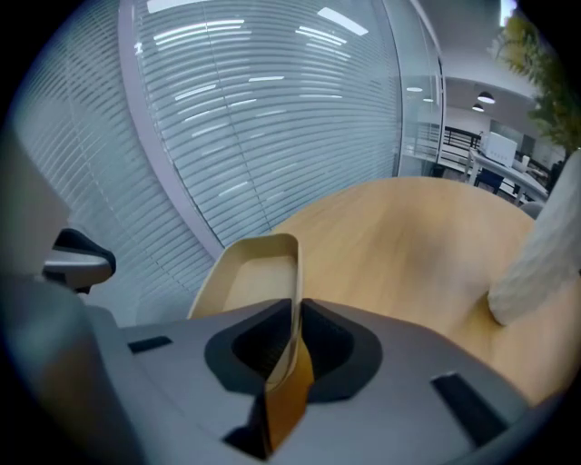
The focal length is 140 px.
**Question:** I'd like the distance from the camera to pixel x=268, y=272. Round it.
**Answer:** Approximately 17 centimetres

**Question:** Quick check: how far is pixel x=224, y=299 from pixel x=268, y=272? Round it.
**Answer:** Approximately 6 centimetres

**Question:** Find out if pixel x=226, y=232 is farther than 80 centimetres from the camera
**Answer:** Nope

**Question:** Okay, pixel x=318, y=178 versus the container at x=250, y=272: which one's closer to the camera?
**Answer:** The container at x=250, y=272

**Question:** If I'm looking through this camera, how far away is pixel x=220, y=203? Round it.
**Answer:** Approximately 33 centimetres

